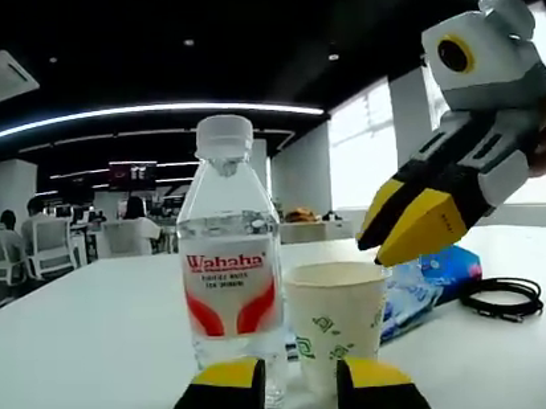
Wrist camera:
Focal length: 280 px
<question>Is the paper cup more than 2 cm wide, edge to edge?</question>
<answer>Yes</answer>
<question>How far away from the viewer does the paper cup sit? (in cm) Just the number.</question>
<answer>15.4</answer>
